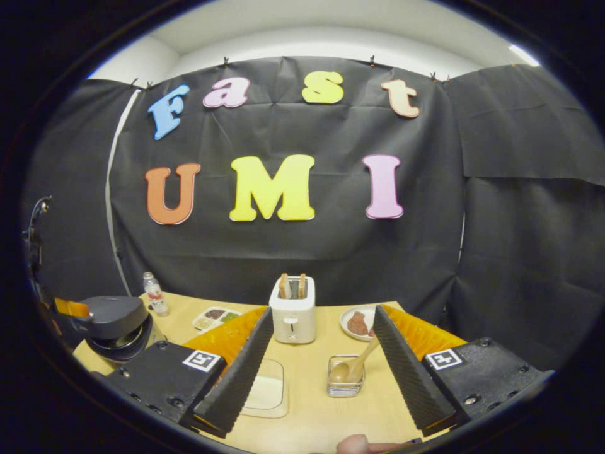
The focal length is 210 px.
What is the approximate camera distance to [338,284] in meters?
0.836

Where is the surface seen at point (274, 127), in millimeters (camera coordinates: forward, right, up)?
(801, -134, 506)

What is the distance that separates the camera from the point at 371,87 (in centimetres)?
79.6

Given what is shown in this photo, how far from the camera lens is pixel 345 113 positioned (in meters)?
0.810

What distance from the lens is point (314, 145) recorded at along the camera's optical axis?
823mm

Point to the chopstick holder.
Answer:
[345, 380]

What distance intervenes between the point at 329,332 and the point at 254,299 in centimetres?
41.1

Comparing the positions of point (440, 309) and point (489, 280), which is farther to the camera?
point (440, 309)

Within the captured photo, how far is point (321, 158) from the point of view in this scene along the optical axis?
829 mm

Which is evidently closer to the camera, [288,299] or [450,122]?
[288,299]

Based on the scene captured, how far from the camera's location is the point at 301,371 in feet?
1.273

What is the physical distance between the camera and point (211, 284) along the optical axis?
0.821 metres

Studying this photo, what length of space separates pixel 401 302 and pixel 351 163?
2.576 ft

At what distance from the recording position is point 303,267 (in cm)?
83.0

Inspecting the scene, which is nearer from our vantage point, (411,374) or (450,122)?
(411,374)

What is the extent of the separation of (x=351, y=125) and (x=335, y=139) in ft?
0.410

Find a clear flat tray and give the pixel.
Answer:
(264, 393)

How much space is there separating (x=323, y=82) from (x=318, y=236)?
2.951 ft

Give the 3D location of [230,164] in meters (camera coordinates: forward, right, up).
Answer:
(0.802, -0.314, 0.307)
